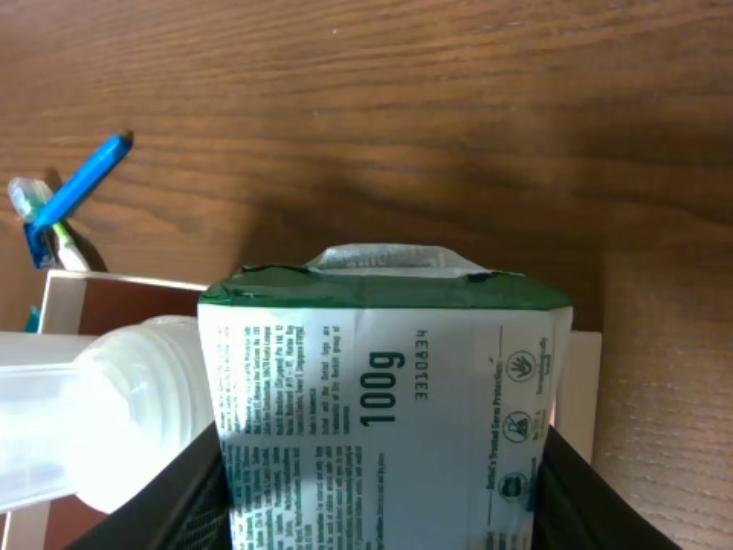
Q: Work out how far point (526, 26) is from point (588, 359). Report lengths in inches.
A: 5.4in.
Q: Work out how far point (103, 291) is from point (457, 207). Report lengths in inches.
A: 5.7in.
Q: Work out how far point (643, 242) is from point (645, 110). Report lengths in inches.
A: 1.9in.
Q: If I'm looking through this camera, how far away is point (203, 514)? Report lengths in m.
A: 0.065m.
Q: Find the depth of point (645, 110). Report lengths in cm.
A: 17.7cm.
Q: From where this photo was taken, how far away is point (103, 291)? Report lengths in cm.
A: 19.2cm.
